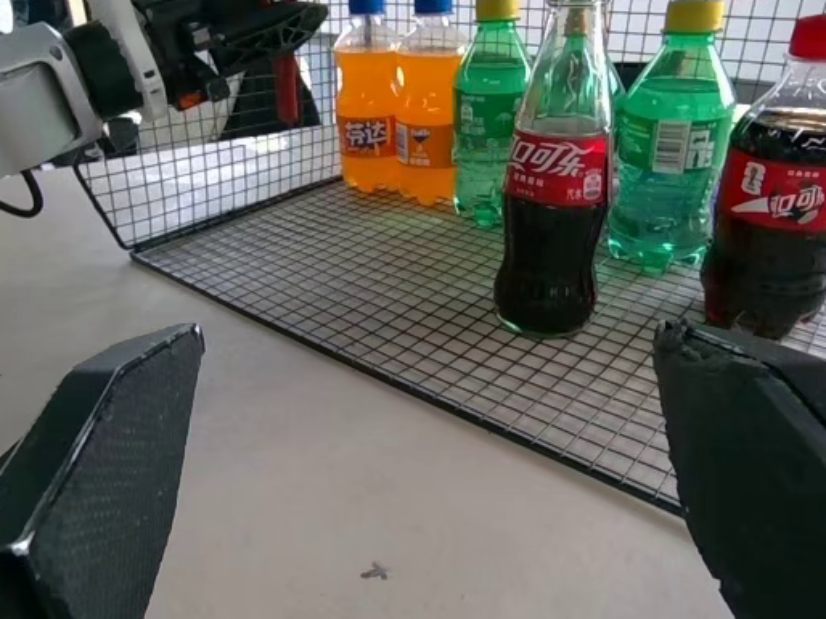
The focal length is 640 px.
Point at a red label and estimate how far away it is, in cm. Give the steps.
Pixel: (561, 171)
Endpoints: (507, 166), (608, 172)
Size in the image = sqrt((608 - 507)^2 + (172 - 166)^2) = 101 px
Actual size: about 4.9 cm
Depth = focal length * actual size / size in the image = 640 * 4.9 / 101 = 31.0 cm
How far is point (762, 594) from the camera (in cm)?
7.1
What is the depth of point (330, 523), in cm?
24.1
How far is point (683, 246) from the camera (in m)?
0.40
